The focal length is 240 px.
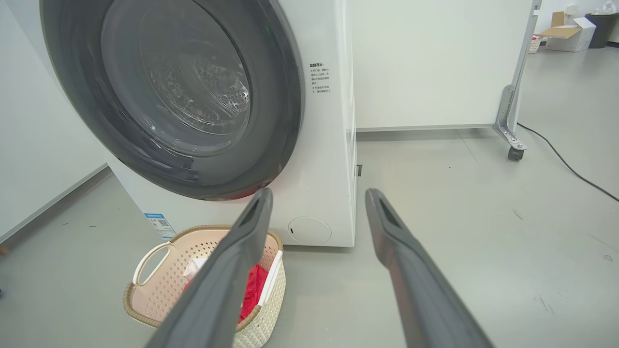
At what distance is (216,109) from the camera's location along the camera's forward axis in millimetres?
462

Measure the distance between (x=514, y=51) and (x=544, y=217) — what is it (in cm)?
53.1

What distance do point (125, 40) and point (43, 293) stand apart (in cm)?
74.4

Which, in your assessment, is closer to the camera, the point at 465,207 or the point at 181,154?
the point at 181,154

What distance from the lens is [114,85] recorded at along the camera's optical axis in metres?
0.439

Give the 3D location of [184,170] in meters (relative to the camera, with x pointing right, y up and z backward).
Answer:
(-0.244, 0.001, -0.477)

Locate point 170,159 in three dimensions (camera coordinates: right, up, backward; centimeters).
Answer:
(-27.4, 2.5, -48.1)

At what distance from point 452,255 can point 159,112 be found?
0.734 m

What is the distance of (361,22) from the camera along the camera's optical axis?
2.577 ft

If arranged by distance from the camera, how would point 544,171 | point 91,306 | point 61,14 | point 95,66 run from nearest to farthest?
point 61,14
point 95,66
point 91,306
point 544,171

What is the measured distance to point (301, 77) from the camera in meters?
0.338

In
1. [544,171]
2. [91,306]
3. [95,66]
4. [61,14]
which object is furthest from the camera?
[544,171]

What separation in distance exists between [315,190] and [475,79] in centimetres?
75.9

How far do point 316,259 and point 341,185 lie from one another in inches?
9.08

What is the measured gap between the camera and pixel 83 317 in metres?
0.550

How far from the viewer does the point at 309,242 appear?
586 millimetres

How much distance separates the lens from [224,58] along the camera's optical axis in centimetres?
39.4

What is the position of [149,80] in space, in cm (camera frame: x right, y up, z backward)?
(-30.7, 17.8, -46.1)

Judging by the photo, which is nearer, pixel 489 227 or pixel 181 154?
pixel 181 154

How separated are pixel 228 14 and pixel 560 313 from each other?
2.492ft

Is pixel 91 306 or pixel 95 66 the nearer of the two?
pixel 95 66

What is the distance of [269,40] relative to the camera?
1.010ft

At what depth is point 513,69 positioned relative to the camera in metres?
0.770
